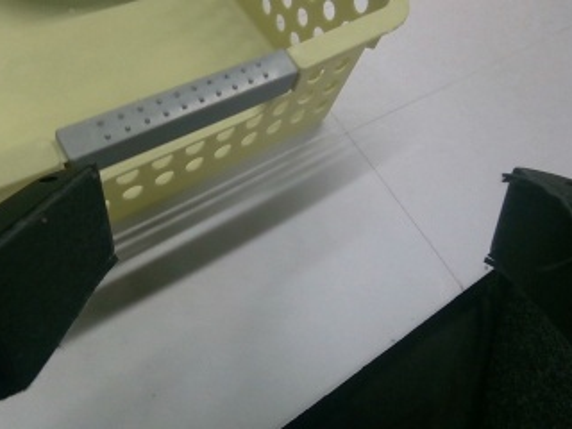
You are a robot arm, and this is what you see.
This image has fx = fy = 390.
true length of the grey handle strip (cm) = 8
sensor-to-grey handle strip distance (cm) = 11
